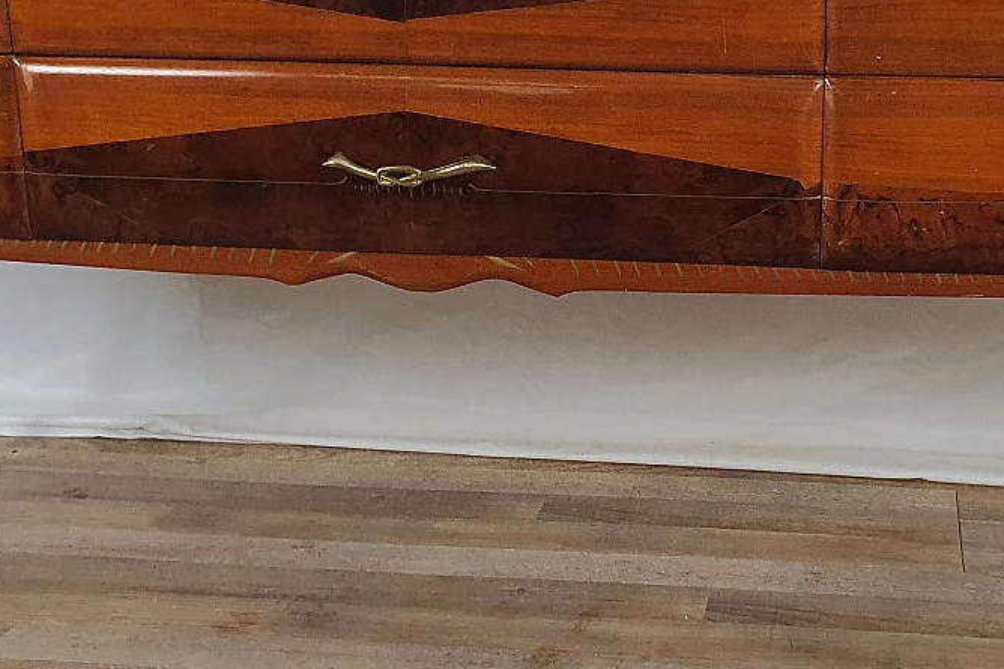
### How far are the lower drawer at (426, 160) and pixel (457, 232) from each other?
0.06 meters

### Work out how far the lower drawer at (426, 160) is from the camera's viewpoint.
1.25 meters

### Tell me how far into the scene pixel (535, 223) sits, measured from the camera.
1.25 meters

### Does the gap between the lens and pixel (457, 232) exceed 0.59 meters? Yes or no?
yes

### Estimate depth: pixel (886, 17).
1.19 meters

